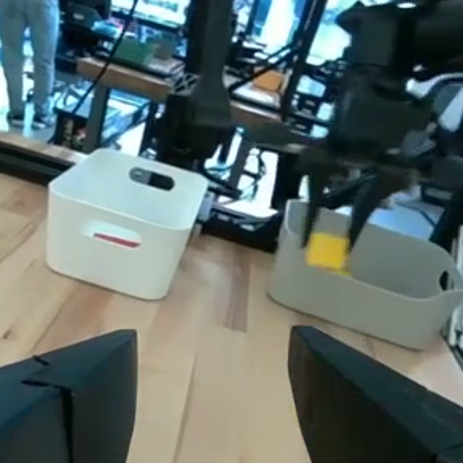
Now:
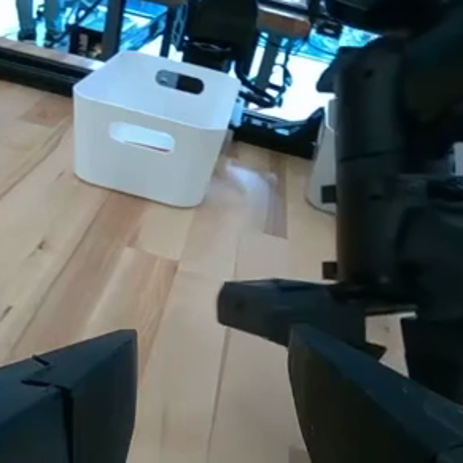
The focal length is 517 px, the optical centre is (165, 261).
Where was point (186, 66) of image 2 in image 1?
[159, 165]
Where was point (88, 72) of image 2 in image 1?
[66, 164]
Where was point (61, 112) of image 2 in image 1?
[38, 201]
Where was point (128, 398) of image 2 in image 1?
on the gripper
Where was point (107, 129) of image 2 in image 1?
[78, 225]
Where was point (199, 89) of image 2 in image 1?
[170, 186]
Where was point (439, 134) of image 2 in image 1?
moved
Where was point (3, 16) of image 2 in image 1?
out of view
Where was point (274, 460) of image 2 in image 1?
out of view
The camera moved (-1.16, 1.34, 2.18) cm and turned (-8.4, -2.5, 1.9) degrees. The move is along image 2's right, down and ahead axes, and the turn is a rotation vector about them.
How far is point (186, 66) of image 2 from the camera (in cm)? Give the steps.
Match in image 1: (159, 165)
Lens distortion: small
Corrected for the turn = (159, 165) rotated by (8.4, 2.5, -1.9) degrees = (177, 84)
Shift in y = 84 - 66 = 18 px
Pixels from centre = 84 - 261 = -177 px
Depth = (focal length * move down - pixels from centre * move ahead) / shift = (517 * 1.34 - (-177) * 2.18) / 18 = (692.78 - (-385.86)) / 18 = 1078.64 / 18 = 59.9 cm
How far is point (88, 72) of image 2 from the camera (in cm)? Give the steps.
Match in image 1: (66, 164)
Lens distortion: small
Corrected for the turn = (66, 164) rotated by (8.4, 2.5, -1.9) degrees = (81, 87)
Shift in y = 87 - 72 = 15 px
Pixels from centre = 87 - 261 = -174 px
Depth = (focal length * move down - pixels from centre * move ahead) / shift = (517 * 1.34 - (-174) * 2.18) / 15 = (692.78 - (-379.32)) / 15 = 1072.1 / 15 = 71.5 cm
